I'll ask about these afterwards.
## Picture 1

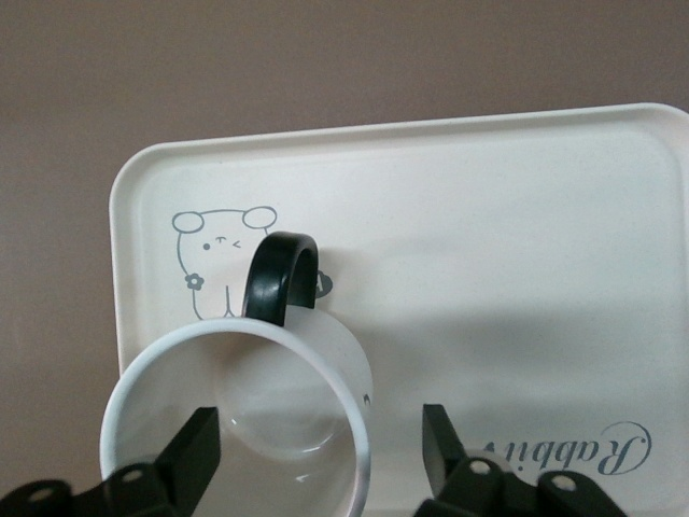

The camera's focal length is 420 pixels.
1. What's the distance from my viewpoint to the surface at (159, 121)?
0.233 meters
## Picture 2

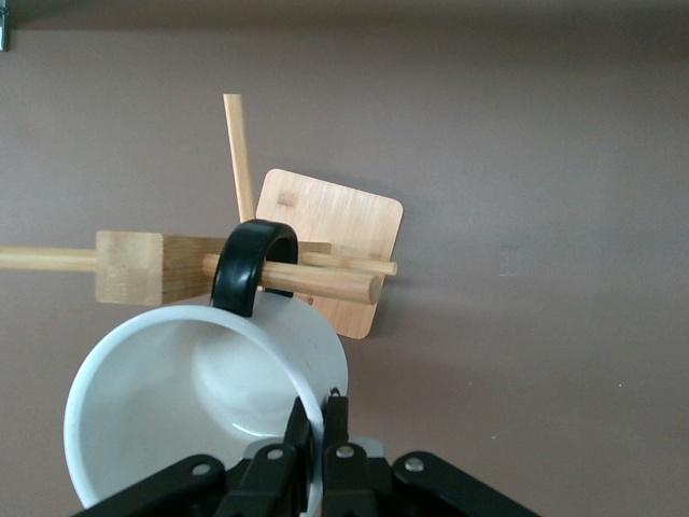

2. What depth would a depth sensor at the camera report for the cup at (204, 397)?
0.206 meters
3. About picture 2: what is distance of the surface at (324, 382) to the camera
0.156 meters
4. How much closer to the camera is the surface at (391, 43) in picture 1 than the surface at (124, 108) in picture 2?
0.283 meters
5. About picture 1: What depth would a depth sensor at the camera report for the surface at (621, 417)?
0.209 meters
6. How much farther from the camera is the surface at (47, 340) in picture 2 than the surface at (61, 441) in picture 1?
0.284 meters
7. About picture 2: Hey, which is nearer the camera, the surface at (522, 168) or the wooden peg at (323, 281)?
The wooden peg at (323, 281)
